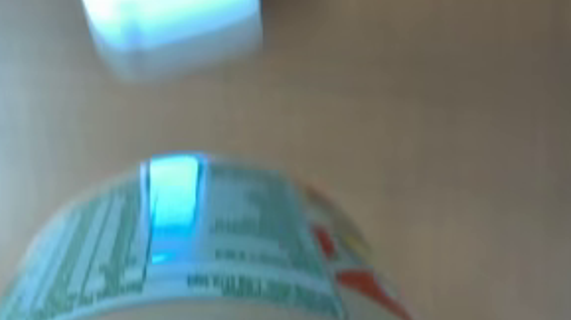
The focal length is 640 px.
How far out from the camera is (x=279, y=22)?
0.371 m

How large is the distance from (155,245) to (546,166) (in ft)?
1.079

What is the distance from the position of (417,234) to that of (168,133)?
0.494 feet

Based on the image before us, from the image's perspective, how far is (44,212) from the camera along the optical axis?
0.365m

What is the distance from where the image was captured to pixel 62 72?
14.55 inches

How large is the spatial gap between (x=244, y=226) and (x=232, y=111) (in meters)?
0.288

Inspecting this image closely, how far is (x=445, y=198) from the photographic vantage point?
366mm

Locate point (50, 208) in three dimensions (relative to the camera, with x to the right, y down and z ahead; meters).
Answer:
(-0.139, 0.029, 0.365)

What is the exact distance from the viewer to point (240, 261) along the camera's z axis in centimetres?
7.5

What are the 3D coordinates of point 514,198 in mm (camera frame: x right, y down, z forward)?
(123, 21, 366)

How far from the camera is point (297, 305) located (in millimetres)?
70

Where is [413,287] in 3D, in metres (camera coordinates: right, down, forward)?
(0.069, 0.070, 0.363)

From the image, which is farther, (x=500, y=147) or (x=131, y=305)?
(x=500, y=147)

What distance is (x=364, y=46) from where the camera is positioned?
371mm

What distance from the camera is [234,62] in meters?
0.370

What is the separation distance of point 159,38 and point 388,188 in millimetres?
157

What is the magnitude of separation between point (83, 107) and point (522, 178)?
9.87 inches

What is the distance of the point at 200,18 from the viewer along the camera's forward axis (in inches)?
14.27

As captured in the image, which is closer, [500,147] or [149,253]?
[149,253]

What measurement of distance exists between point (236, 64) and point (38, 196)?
140mm

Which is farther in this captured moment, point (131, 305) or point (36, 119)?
point (36, 119)
